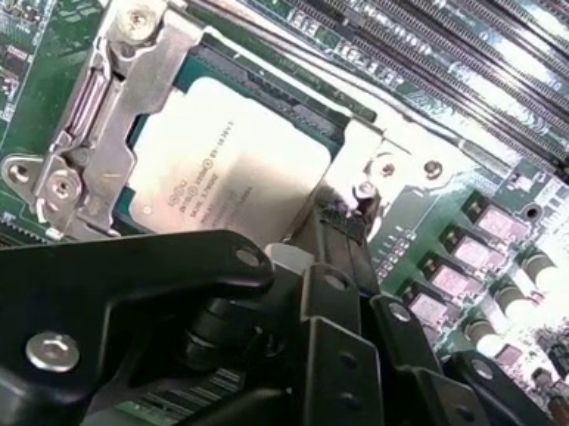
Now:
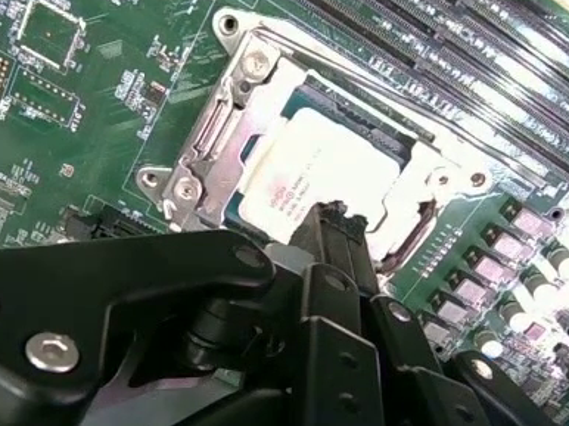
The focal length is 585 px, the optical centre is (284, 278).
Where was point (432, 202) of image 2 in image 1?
[375, 198]
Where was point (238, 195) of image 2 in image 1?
[127, 191]
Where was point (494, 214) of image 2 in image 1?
[455, 213]
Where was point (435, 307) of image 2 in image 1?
hidden
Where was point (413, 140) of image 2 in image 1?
[347, 119]
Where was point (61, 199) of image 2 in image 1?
out of view
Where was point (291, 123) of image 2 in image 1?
[187, 97]
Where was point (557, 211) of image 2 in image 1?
[534, 209]
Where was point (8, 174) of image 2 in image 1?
out of view
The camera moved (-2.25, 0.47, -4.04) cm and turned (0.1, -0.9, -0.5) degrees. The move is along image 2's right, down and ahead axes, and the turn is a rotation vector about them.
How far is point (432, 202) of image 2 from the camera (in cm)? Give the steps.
Same point in image 1: (375, 198)
Lens distortion: small
Without the rotation = (375, 198) rotated by (-0.1, 0.9, 0.5) degrees = (385, 200)
Shift in x = 385 - 432 = -47 px
Pixels from centre = 385 - 284 = 101 px
Depth = (focal length × move right - pixels from centre × move ahead) / shift = (585 × (-2.25) - 101 × (-4.04)) / (-47) = (-1316.25 - (-408.04)) / (-47) = -908.21 / (-47) = 19.3 cm
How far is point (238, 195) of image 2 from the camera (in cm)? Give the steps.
Same point in image 1: (127, 191)
Lens distortion: small
Without the rotation = (127, 191) rotated by (-0.1, 0.9, 0.5) degrees = (138, 191)
Shift in x = 138 - 238 = -100 px
Pixels from centre = 138 - 284 = -146 px
Depth = (focal length × move right - pixels from centre × move ahead) / shift = (585 × (-2.25) - (-146) × (-4.04)) / (-100) = (-1316.25 - 589.84) / (-100) = -1906.09 / (-100) = 19.1 cm
